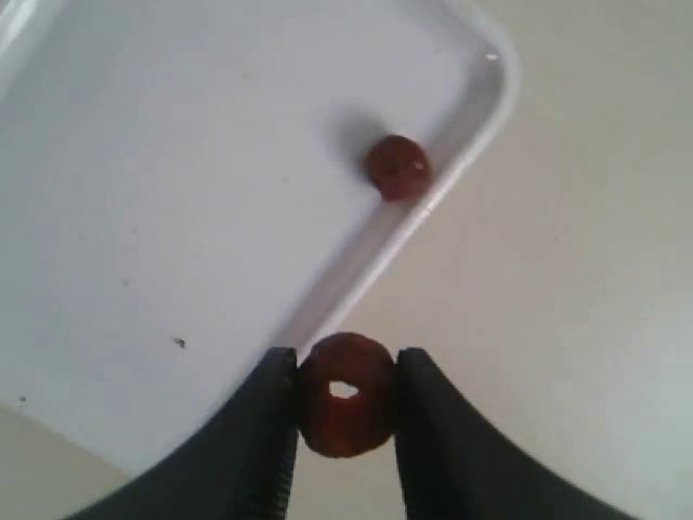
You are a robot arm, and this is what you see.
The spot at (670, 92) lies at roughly 25.1 centimetres from the camera.
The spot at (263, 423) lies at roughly 8.5 centimetres from the camera.
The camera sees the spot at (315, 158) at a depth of 24.3 centimetres.
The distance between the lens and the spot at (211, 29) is 22.7 centimetres.
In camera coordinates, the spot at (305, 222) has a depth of 25.0 centimetres.
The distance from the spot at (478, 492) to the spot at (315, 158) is 19.2 centimetres.
